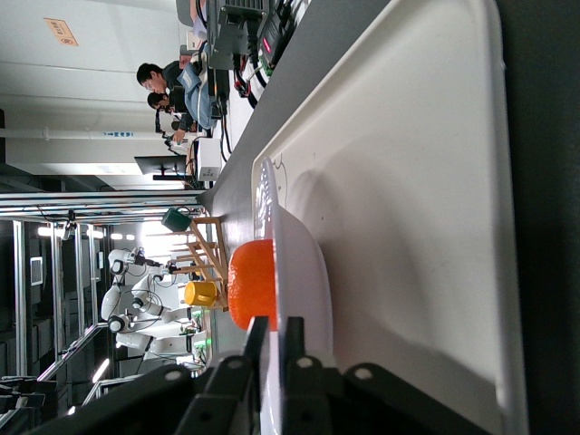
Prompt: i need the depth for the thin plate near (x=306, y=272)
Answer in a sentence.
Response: From where the picture was taken, the thin plate near (x=306, y=272) is about 18.3 centimetres away.

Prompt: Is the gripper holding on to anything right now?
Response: Yes, it appears to be gripping the rim of a pale, whitish dish.

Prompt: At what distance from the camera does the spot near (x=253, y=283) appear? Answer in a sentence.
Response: Seen from the camera, the spot near (x=253, y=283) lies at a depth of 22.4 centimetres.

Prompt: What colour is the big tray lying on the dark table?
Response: The big tray is white.

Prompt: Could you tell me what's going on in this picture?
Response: In a sideways view of a workspace, a black gripper holds a pale dish beside a white tray on a dark table, with cups on a wooden rack, white robot arms and a few people in the background.

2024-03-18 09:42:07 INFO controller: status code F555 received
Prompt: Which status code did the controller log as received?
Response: F555

